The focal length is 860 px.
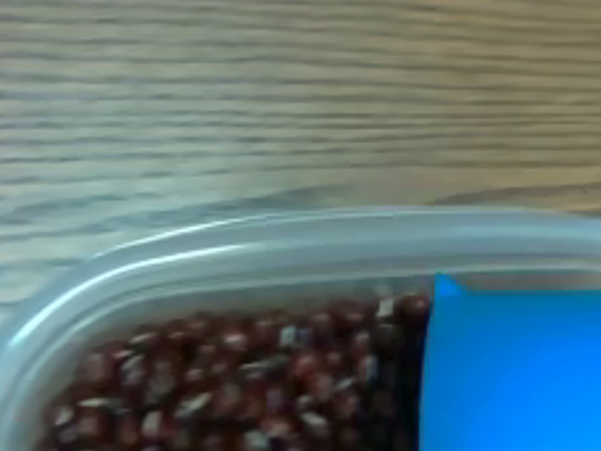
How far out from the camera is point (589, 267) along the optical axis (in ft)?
0.564

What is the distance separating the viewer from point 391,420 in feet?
0.570

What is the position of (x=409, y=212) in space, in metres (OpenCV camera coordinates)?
(0.031, -0.003, 0.235)

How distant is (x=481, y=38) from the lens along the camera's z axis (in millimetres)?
251

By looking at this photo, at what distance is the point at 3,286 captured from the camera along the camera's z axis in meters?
0.213

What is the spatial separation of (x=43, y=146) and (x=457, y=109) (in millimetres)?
110

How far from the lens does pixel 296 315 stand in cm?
17.7

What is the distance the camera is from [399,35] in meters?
0.246

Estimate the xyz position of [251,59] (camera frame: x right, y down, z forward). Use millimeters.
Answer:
(-12, -44, 236)

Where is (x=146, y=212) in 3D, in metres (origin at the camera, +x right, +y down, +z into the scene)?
(-0.037, -0.003, 0.223)

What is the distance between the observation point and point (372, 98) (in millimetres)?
241

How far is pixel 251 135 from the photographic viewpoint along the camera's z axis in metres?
0.232

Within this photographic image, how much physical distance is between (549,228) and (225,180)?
9.1cm

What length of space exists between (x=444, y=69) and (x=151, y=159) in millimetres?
86

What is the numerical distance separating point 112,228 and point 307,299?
65mm

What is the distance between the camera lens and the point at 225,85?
233 millimetres

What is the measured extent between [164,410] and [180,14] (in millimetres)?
112
